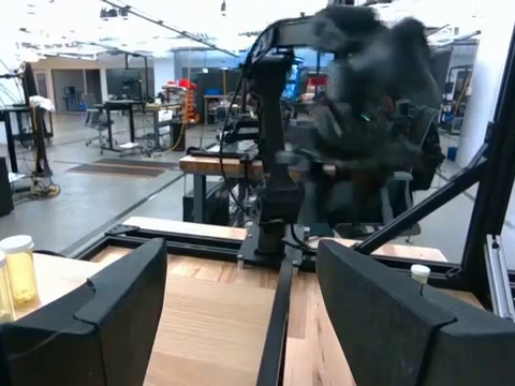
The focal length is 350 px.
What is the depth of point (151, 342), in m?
0.089
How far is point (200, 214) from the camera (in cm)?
195.1
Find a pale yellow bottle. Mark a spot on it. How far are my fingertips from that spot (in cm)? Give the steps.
Where the fingertips would meet: at (249, 256), depth ≈ 11.0 cm
Pale yellow bottle: at (15, 246), depth ≈ 30.6 cm
Ahead = object depth - fingertip depth = 30.6 - 11.0 = 19.6 cm
Right of the fingertips ≈ -18.9 cm
Down from the fingertips ≈ 2.6 cm
Distance = √(ahead² + right² + down²) = √(19.6² + (-18.9)² + 2.6²) = 27.4 cm
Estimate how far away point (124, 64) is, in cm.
523.1
